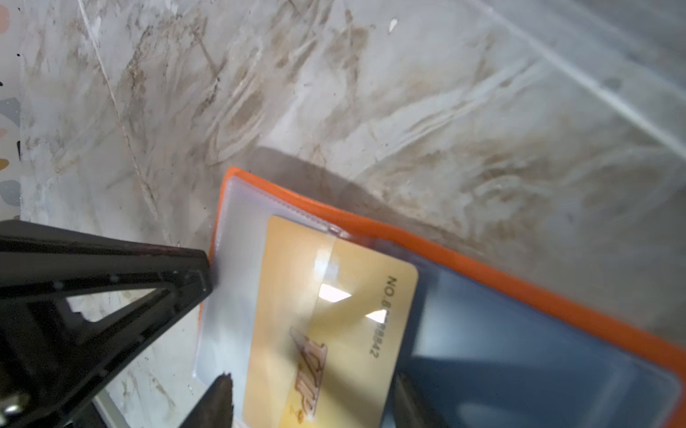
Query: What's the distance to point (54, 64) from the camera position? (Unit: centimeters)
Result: 27.6 cm
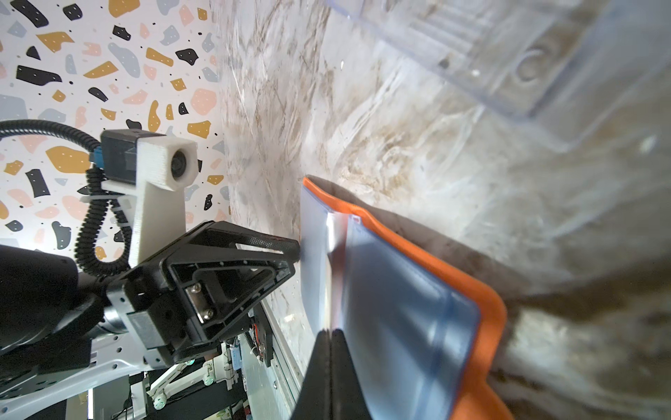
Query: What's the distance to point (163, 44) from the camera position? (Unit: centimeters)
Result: 52.1 cm
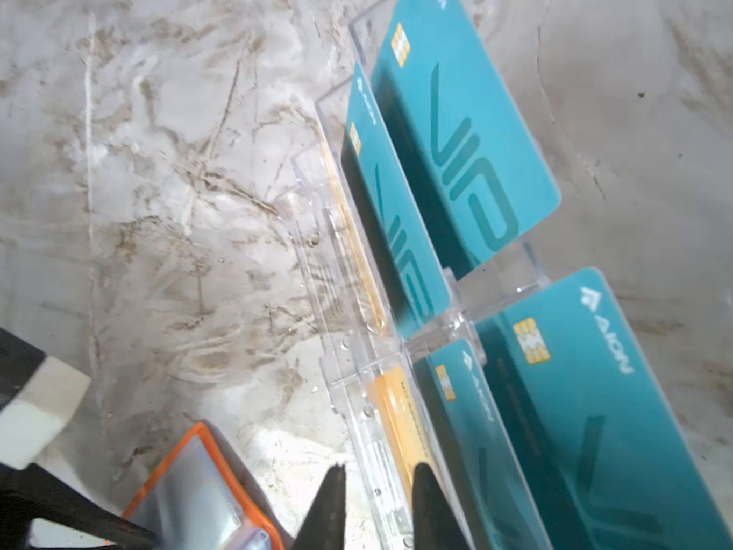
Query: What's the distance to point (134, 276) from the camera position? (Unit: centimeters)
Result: 26.6 cm
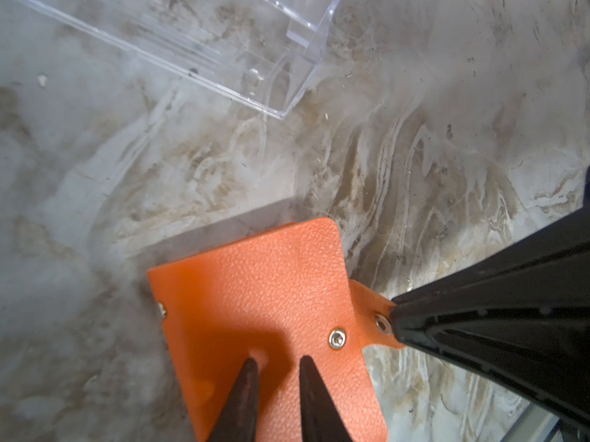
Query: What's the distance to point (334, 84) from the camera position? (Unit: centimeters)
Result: 13.8 cm
